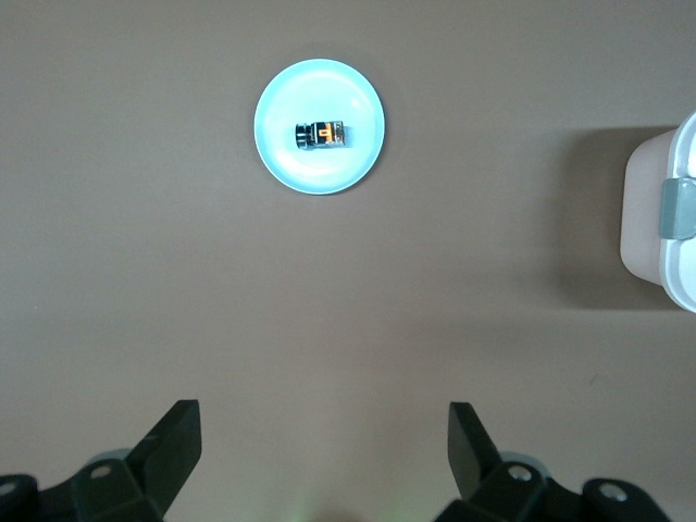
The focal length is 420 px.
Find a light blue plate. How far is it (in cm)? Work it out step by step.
Location: (312, 91)
Opposite edges: (319, 59), (319, 194)
Size in pixels = 194 - 59 = 135 px
Real size ≈ 18.5 cm
Depth = focal length * real size / size in pixels = 420 * 18.5 / 135 = 57.6 cm
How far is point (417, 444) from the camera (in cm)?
66.0
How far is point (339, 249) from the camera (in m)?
0.63
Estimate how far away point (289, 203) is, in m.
0.62
